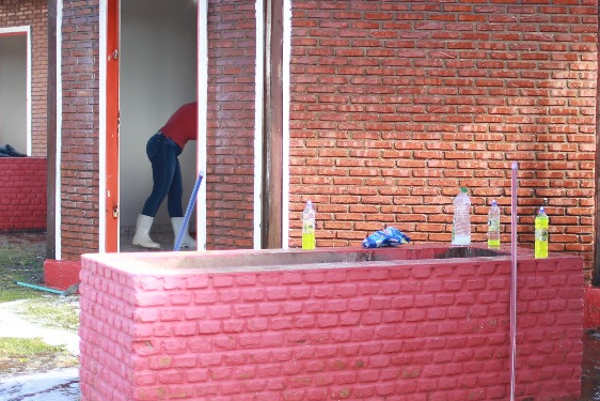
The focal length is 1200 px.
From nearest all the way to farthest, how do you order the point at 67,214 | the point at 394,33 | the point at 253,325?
the point at 253,325, the point at 394,33, the point at 67,214

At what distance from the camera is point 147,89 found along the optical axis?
14.3 m

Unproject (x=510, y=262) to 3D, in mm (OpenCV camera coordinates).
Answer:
(1160, 340, 6546)

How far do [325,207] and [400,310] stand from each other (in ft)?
10.9

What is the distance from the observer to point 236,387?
5.93m

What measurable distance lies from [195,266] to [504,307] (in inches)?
69.0

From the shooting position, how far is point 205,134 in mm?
10005

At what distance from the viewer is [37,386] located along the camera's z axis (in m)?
7.30

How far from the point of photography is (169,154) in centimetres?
1218

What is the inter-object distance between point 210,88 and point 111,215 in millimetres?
1732

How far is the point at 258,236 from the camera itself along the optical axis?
374 inches

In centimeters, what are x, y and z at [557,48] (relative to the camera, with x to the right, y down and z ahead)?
(208, -122, 956)

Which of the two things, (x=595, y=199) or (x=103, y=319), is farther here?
(x=595, y=199)

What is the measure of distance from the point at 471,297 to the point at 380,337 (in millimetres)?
585

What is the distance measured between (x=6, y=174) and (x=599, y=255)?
28.9 feet

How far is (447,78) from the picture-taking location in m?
9.49

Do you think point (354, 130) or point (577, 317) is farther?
point (354, 130)

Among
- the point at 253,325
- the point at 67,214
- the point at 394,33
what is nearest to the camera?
the point at 253,325

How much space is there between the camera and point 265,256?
6872mm

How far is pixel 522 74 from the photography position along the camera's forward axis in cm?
954

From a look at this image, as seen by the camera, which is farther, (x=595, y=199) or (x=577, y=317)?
(x=595, y=199)

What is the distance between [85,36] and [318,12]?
8.36 feet

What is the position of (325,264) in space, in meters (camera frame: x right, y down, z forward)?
(0.13, 0.34, 6.33)
